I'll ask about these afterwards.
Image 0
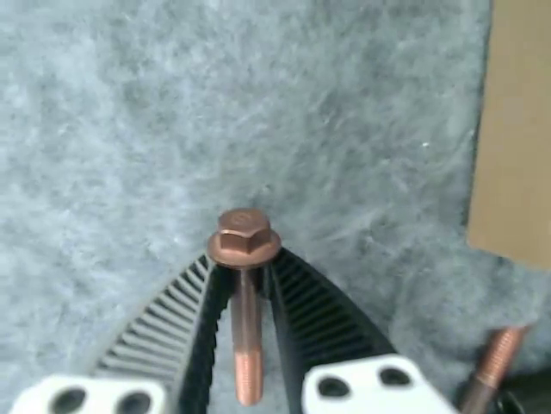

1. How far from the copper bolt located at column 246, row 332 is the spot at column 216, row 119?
2.8 in
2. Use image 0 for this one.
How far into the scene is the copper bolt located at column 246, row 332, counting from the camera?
4.9 in
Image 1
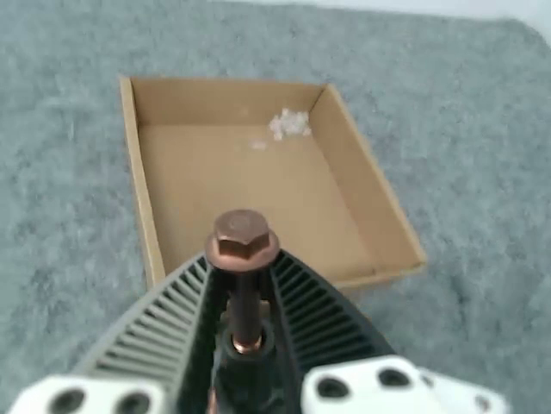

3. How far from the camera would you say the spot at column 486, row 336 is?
10.2 in
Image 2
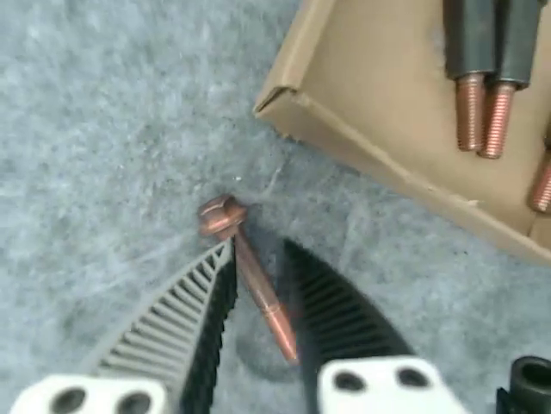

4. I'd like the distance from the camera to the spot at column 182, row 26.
5.7 in
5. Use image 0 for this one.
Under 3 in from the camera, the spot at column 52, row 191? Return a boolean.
false
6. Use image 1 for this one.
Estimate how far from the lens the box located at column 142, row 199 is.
7.6 in
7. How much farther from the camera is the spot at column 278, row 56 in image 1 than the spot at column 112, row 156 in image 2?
9.1 in
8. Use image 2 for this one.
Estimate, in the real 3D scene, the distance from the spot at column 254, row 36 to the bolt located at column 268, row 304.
4.0 in
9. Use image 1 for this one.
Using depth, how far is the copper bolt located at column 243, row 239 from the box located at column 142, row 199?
4.1 in
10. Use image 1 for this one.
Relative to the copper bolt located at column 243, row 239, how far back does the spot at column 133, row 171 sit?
3.7 in
